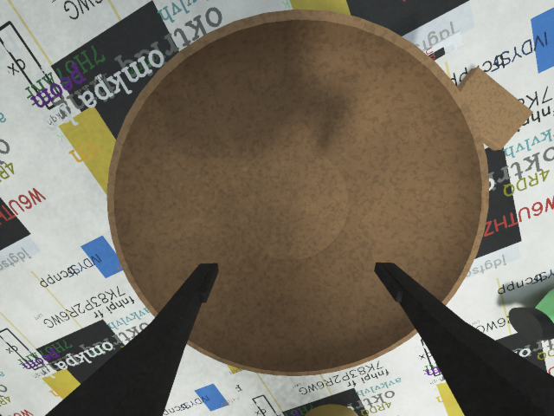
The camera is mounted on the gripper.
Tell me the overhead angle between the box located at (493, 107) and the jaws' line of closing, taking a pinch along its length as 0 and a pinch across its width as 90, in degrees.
32°
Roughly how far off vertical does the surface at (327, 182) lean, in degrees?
90°
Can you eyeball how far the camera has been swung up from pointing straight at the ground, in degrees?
15°
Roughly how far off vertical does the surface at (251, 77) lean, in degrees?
34°
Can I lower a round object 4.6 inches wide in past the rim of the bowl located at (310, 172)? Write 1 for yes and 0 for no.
1
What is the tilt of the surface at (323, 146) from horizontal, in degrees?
36°
